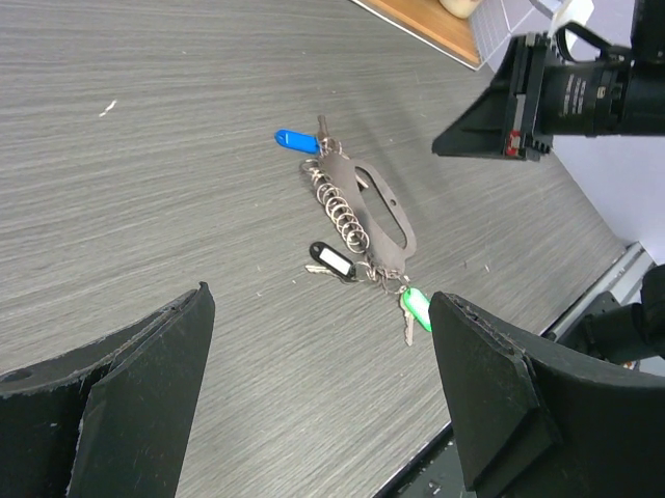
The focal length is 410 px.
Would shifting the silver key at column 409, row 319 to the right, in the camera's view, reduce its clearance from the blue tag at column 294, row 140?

no

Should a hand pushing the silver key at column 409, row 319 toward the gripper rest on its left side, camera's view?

no

